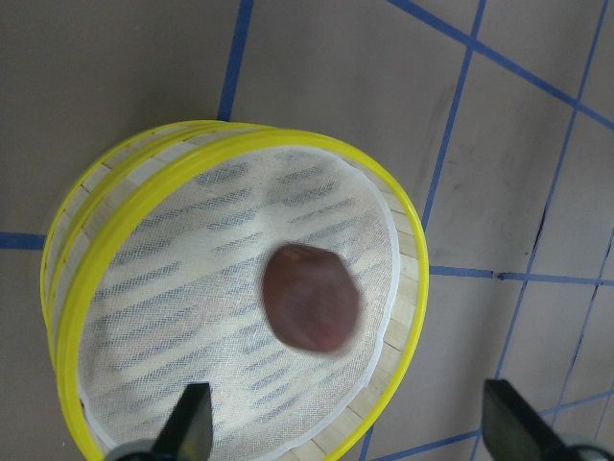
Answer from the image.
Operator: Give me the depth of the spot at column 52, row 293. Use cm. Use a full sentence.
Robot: The range from the camera to the spot at column 52, row 293 is 21.8 centimeters.
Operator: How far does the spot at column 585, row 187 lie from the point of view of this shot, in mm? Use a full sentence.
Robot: The distance between the lens and the spot at column 585, row 187 is 647 millimeters.
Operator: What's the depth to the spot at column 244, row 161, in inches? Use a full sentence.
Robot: In this image, the depth of the spot at column 244, row 161 is roughly 9.5 inches.
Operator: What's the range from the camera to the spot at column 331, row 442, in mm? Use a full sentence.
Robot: The spot at column 331, row 442 appears at a camera distance of 298 millimeters.
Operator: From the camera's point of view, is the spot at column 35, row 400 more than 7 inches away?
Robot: Yes.
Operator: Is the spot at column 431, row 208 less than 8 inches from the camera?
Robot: No.
